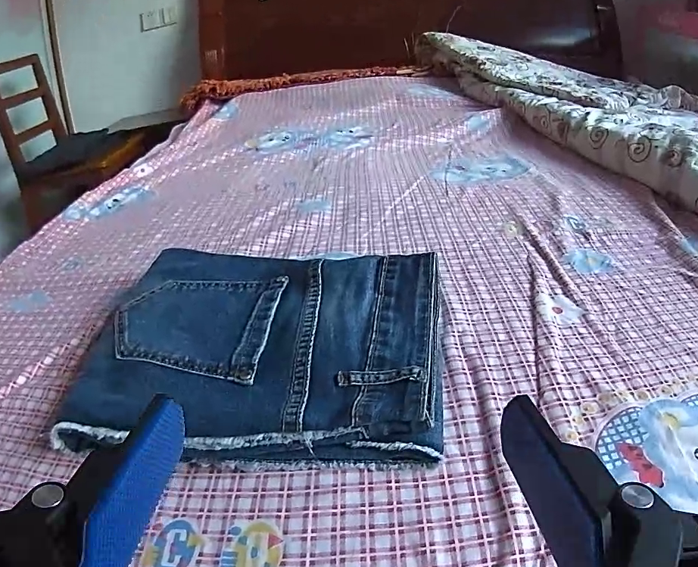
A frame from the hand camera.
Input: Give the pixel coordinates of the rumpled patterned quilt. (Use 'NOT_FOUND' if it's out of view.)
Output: (683, 151)
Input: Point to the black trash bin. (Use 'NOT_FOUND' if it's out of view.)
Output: NOT_FOUND
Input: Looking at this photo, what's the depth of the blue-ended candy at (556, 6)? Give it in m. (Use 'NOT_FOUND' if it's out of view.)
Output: NOT_FOUND
